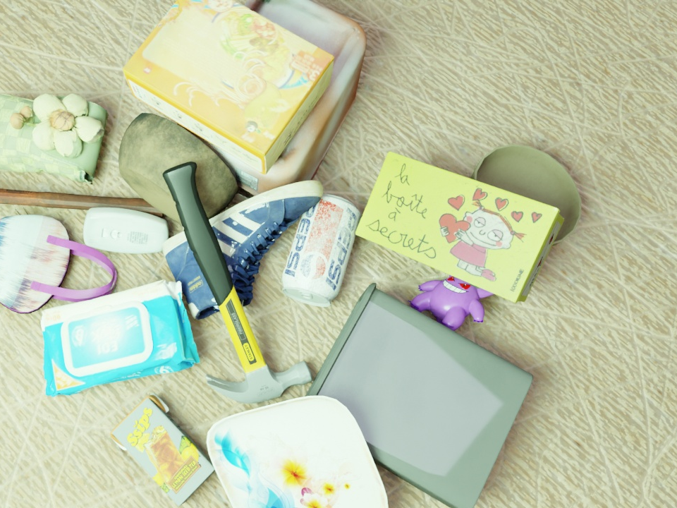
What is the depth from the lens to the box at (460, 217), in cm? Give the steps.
Opposite edges: (372, 190), (544, 258)
Real size across the line of sight ≈ 23.2 cm
Size in pixels = √((544 - 372)² + (258 - 190)²) = 185 px
Focal length ≈ 650 px
Depth = focal length × real size / size in pixels = 650 × 23.2 / 185 = 81.5 cm
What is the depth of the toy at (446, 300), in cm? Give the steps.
Opposite edges: (418, 288), (484, 315)
Real size across the line of sight ≈ 9.3 cm
Size in pixels = √((484 - 418)² + (315 - 288)²) = 71 px
Depth = focal length × real size / size in pixels = 650 × 9.3 / 71 = 85.1 cm
